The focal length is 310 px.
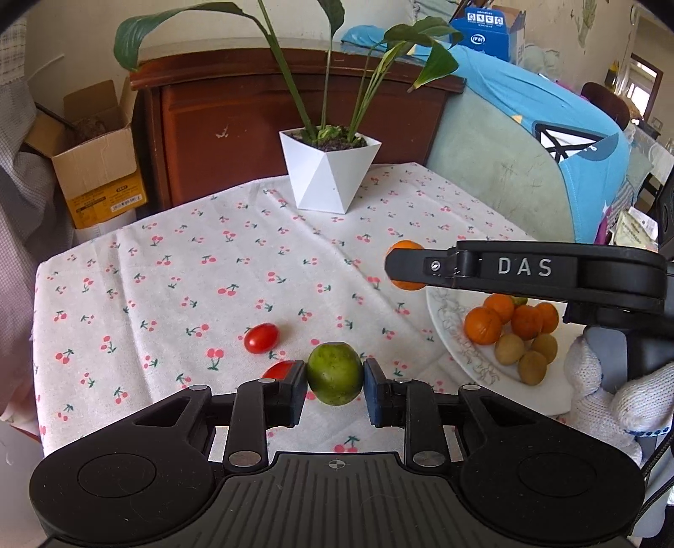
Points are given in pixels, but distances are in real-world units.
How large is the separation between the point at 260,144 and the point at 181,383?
27.7cm

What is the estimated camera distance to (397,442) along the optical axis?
0.605 feet

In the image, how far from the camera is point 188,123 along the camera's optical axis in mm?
262

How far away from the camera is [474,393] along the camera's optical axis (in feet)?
0.292

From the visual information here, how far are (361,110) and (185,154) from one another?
0.194m

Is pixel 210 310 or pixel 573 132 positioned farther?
pixel 573 132

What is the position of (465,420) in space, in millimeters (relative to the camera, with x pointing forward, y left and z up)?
(82, -37, -38)

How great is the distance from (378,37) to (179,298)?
65.4 cm

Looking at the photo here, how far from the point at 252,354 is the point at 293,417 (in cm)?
12.1

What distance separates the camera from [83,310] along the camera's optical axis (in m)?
0.200

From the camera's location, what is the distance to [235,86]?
26.0cm

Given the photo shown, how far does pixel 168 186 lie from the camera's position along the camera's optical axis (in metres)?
0.304

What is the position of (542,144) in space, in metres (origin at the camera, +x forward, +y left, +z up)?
(0.357, -0.302, 0.218)

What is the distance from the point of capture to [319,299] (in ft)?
0.849

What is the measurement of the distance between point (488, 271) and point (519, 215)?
418 millimetres

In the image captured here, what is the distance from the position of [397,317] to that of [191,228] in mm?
225

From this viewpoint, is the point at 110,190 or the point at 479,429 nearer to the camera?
the point at 479,429

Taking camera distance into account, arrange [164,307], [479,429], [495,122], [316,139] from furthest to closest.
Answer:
1. [495,122]
2. [316,139]
3. [164,307]
4. [479,429]

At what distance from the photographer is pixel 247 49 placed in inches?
8.86

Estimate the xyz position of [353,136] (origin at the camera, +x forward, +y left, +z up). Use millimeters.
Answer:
(333, -17, 179)

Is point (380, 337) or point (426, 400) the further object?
point (380, 337)

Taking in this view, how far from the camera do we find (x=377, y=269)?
0.299 meters

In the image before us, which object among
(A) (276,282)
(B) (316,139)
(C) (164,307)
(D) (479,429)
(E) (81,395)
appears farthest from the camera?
(B) (316,139)
